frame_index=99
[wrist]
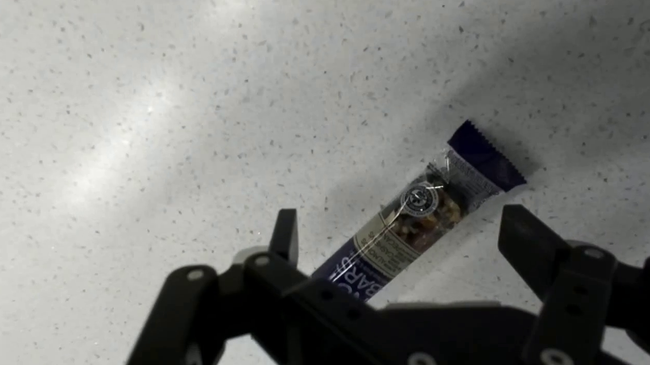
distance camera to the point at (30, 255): 271 millimetres
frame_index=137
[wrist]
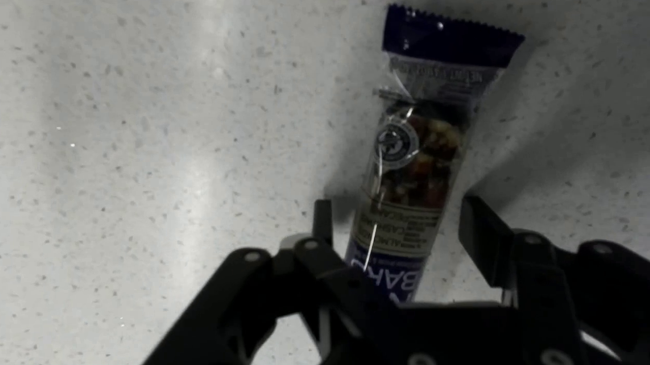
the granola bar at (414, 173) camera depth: 141 millimetres
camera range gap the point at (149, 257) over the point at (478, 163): 34 millimetres
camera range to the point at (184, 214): 178 millimetres
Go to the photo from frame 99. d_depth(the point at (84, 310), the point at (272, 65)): 88 millimetres
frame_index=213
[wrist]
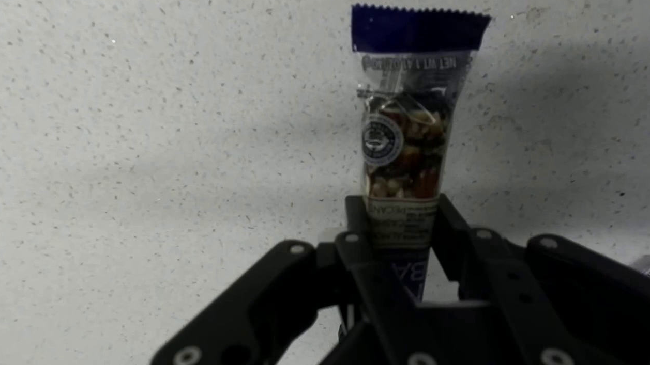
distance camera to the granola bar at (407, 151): 133 millimetres
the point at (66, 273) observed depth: 320 millimetres
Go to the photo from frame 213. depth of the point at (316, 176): 258 millimetres
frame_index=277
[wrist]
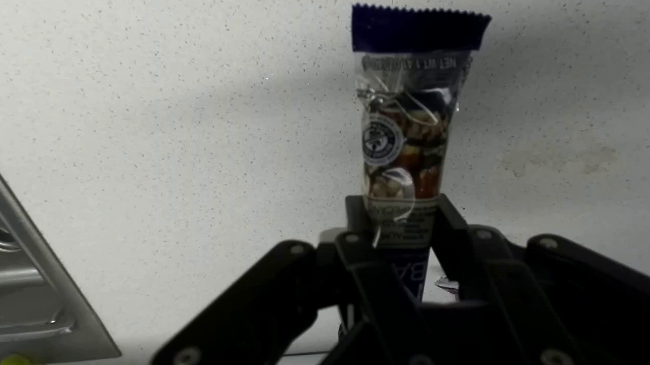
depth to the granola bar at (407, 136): 130 millimetres
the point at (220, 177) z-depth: 495 millimetres
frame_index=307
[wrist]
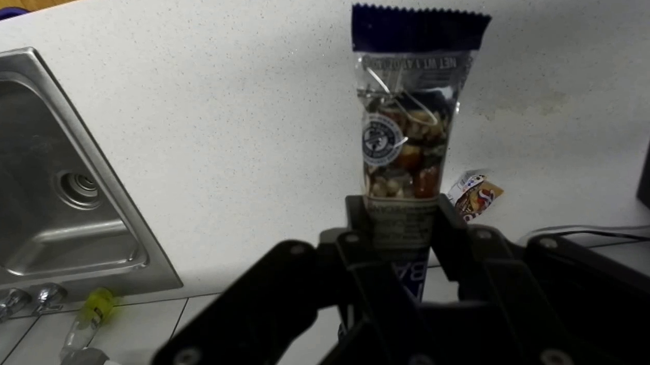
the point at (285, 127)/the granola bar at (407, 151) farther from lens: The point at (285, 127)
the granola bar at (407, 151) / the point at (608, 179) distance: 709 millimetres
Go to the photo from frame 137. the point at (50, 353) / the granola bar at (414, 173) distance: 241 millimetres
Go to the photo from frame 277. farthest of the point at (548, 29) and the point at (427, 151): The point at (548, 29)
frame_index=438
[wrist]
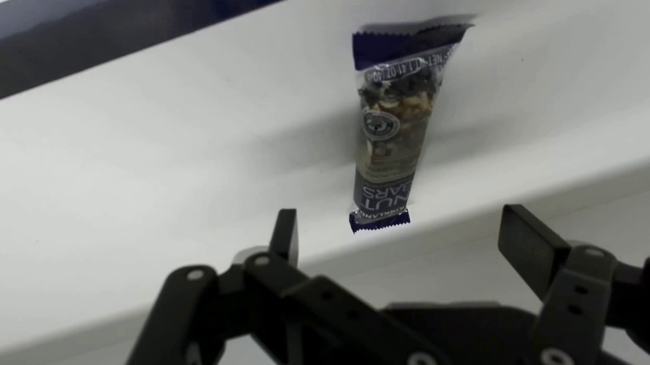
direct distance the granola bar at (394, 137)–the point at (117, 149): 128 millimetres
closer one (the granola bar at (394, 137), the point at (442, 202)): The granola bar at (394, 137)
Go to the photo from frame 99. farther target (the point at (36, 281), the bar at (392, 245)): The point at (36, 281)
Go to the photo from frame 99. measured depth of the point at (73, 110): 223 millimetres
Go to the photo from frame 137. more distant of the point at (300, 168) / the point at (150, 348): The point at (150, 348)
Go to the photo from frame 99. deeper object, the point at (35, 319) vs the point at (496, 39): The point at (35, 319)
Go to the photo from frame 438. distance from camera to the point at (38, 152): 163 millimetres
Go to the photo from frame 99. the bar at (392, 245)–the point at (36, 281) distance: 262 millimetres
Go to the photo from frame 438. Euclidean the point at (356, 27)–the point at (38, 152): 144 millimetres
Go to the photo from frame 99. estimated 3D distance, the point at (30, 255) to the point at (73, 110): 123 millimetres
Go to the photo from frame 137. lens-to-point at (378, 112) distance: 150 millimetres
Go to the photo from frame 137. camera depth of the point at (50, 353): 229 millimetres
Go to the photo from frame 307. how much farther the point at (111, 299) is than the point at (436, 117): 768 millimetres
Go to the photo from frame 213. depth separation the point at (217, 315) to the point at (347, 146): 155 millimetres
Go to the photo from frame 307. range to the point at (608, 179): 663 millimetres
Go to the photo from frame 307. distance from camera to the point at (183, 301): 876 millimetres
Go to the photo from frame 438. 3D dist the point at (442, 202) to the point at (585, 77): 122 millimetres
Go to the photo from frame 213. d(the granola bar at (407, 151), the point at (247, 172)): 153 millimetres
